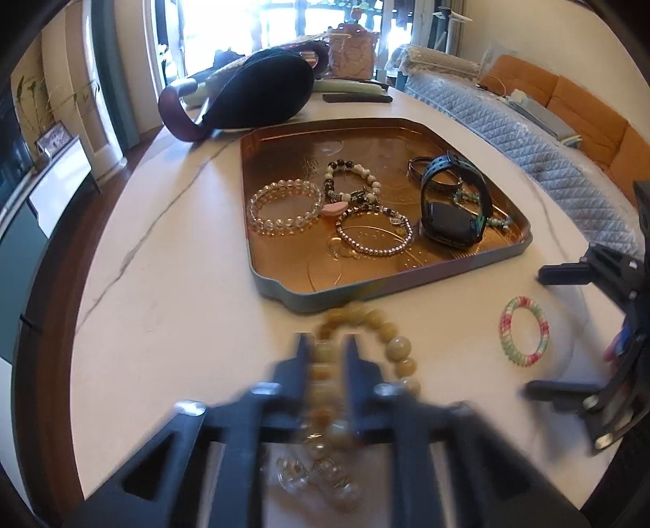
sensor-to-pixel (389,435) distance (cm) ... 6.7
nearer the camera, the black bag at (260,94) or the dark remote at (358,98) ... black bag
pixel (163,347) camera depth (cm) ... 12.4
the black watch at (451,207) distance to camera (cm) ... 18.1
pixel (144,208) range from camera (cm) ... 20.3
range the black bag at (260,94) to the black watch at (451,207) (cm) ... 25.7
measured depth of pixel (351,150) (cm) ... 26.0
